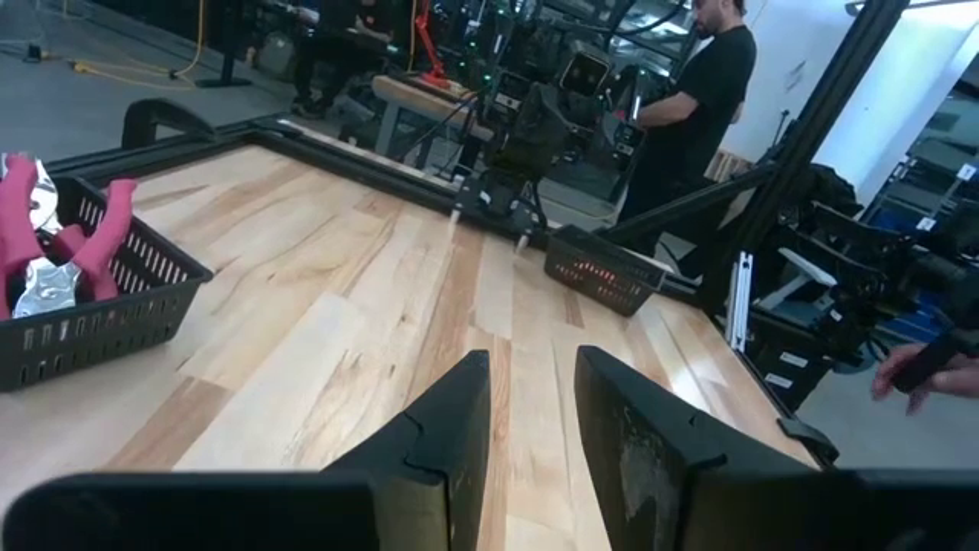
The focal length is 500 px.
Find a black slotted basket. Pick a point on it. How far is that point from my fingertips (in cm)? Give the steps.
Where the fingertips would meet: at (539, 367), depth ≈ 11.0 cm
Black slotted basket: at (589, 265), depth ≈ 62.9 cm
Ahead = object depth - fingertip depth = 62.9 - 11.0 = 51.9 cm
Right of the fingertips ≈ 11.2 cm
Down from the fingertips ≈ -3.8 cm
Distance = √(ahead² + right² + down²) = √(51.9² + 11.2² + (-3.8)²) = 53.2 cm
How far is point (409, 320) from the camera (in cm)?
44.2
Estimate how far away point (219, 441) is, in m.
0.265
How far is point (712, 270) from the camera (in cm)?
76.1
